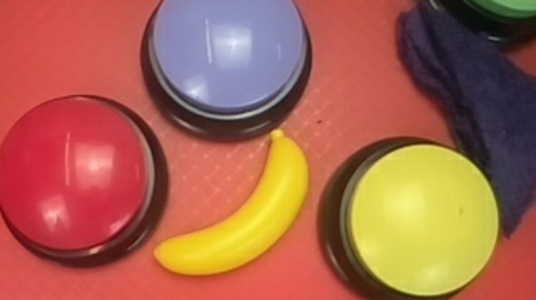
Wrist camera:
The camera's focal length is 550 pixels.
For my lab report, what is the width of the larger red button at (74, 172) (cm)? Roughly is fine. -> 8 cm
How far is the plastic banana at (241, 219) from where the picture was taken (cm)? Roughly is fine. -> 26 cm
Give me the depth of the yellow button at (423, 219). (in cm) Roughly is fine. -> 25 cm
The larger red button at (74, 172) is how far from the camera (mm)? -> 248 mm
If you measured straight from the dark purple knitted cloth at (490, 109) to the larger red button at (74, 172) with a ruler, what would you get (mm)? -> 205 mm
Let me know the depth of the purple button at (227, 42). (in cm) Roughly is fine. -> 25 cm
